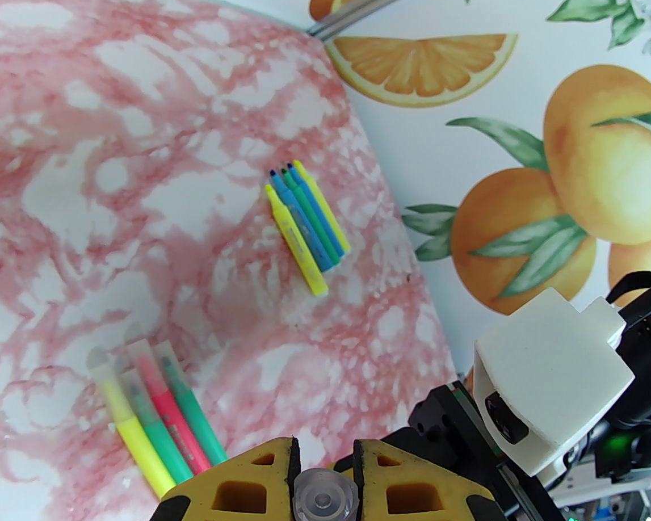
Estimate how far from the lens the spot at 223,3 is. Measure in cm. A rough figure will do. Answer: 42 cm or so.
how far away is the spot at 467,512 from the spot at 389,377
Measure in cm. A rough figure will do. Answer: Best guess: 42 cm.
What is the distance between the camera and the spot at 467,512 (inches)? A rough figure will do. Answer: Around 2 in.
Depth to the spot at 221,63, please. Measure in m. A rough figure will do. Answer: The depth is 0.37 m.
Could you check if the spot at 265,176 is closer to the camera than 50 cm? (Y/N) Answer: Y
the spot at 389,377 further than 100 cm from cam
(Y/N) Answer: N
